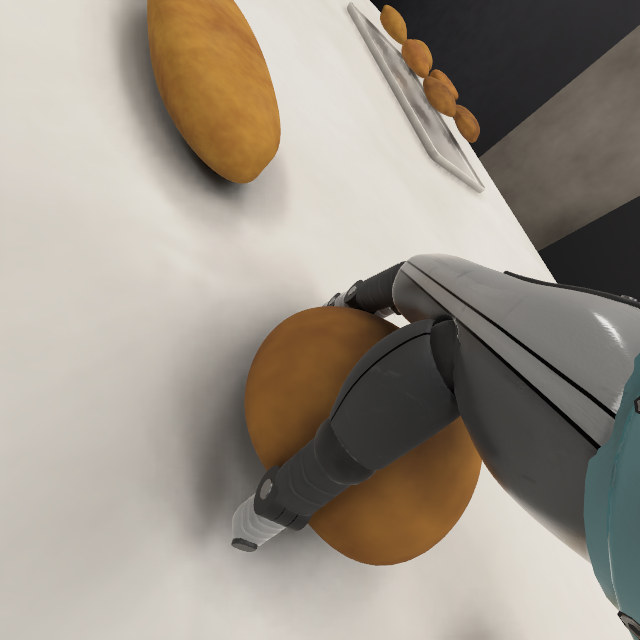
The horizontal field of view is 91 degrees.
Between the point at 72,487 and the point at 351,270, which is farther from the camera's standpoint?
the point at 351,270

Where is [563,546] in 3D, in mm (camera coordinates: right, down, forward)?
(244, 227, 314)

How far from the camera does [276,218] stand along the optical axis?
26.3 cm

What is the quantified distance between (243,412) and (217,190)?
164 millimetres

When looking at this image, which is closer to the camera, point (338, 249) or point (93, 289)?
point (93, 289)

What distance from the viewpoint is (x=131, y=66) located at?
0.776ft

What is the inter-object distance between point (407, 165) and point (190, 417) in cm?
58.9

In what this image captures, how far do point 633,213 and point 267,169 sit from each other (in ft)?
5.671

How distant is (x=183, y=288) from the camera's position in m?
0.180

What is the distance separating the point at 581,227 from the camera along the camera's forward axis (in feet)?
4.708

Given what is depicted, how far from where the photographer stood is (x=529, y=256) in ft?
3.186

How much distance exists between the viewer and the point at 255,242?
23.4 cm

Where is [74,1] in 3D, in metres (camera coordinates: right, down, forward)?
(-0.180, -0.234, 0.230)

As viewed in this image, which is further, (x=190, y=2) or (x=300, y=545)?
(x=190, y=2)

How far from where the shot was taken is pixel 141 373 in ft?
0.480

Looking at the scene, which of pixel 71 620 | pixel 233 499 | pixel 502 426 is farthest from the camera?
pixel 233 499

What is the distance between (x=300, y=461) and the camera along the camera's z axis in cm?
10.6

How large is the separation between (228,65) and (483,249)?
23.51 inches

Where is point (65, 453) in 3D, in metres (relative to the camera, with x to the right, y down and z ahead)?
(-0.096, 0.050, 0.118)

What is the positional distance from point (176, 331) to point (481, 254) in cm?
62.2

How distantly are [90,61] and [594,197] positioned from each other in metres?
1.966

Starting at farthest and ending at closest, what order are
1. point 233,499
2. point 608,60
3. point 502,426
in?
point 608,60
point 233,499
point 502,426

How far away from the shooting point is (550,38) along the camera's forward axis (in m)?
1.831
